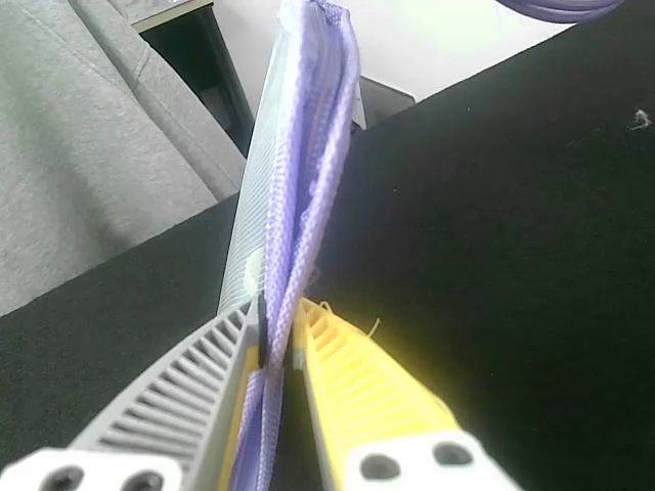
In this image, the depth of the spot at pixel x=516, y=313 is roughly 26 centimetres.
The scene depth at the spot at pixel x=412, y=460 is 7 centimetres.
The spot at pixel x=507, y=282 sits 28 centimetres from the camera.
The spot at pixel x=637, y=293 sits 25 centimetres from the camera.
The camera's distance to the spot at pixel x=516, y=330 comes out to 26 centimetres.
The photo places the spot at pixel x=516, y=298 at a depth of 27 centimetres.
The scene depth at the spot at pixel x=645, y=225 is 27 centimetres.
